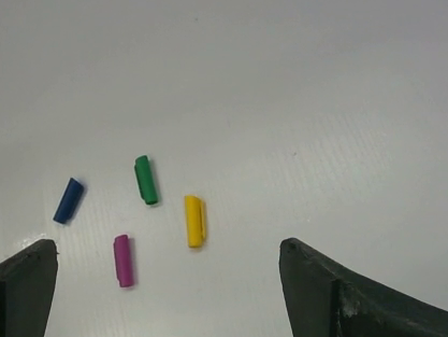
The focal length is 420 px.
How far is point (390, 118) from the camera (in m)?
0.317
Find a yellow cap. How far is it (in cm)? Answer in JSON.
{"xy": [196, 211], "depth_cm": 33.6}
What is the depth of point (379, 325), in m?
0.079
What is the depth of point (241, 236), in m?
0.328
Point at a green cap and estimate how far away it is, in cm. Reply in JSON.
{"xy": [143, 168], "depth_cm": 35.8}
